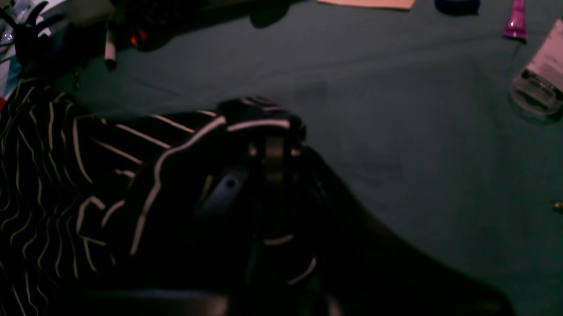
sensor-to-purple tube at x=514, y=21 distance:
26.8cm
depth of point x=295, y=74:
31.6cm
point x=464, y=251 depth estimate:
19.2cm
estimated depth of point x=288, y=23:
36.5cm
